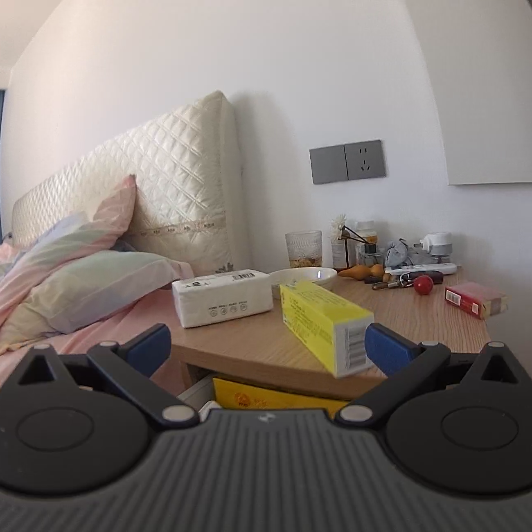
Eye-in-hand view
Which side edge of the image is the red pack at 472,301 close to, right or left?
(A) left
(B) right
(B) right

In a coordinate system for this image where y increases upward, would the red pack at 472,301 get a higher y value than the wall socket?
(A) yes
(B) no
(B) no

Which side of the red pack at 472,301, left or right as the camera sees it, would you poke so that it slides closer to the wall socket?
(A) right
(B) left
(A) right

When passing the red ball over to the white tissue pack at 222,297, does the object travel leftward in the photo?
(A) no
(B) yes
(B) yes

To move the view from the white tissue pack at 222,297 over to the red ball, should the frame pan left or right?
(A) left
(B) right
(B) right

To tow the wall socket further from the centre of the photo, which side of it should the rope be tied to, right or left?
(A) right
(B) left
(A) right

